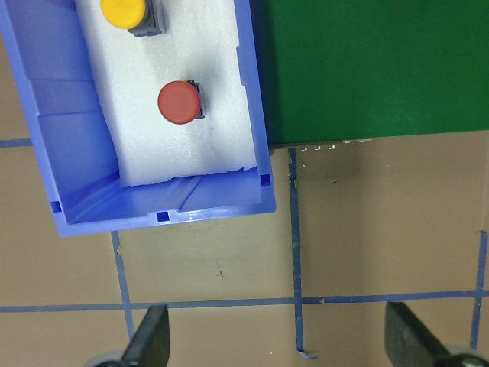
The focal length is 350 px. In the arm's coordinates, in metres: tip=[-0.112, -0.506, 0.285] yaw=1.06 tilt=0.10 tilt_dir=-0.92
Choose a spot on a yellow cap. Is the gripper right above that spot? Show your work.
Yellow cap: at (123, 13)
Going straight down, the gripper lands at: (268, 216)
Offset right in the image ≈ -0.120 m
Offset up in the image ≈ 0.173 m
Image right, in the arm's axes = (cos(yaw), sin(yaw)) = (cos(1.06), sin(1.06)) = (0.489, 0.872)
Image up, in the arm's axes = (-sin(yaw), cos(yaw)) = (-0.872, 0.489)
Move = offset right * image right + offset up * image up = -0.120 * (0.489, 0.872) + 0.173 * (-0.872, 0.489) = (-0.210, -0.020) m
Goal = tip + move = (-0.112, -0.506) + (-0.210, -0.020) = (-0.322, -0.526) m
Length of the move = sqrt((-0.210)^2 + (-0.020)^2) = 0.211 m
Lined up (within 0.02 m)? 0.211 >= 0.02, so no
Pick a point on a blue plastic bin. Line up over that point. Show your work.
Blue plastic bin: at (41, 30)
Going straight down, the gripper lands at: (268, 216)
Offset right in the image ≈ -0.200 m
Offset up in the image ≈ 0.164 m
Image right, in the arm's axes = (cos(yaw), sin(yaw)) = (cos(1.06), sin(1.06)) = (0.489, 0.872)
Image up, in the arm's axes = (-sin(yaw), cos(yaw)) = (-0.872, 0.489)
Move = offset right * image right + offset up * image up = -0.200 * (0.489, 0.872) + 0.164 * (-0.872, 0.489) = (-0.241, -0.094) m
Goal = tip + move = (-0.112, -0.506) + (-0.241, -0.094) = (-0.353, -0.600) m
Length of the move = sqrt((-0.241)^2 + (-0.094)^2) = 0.259 m
Lined up before the move (within 0.02 m)? 0.259 >= 0.02, so no
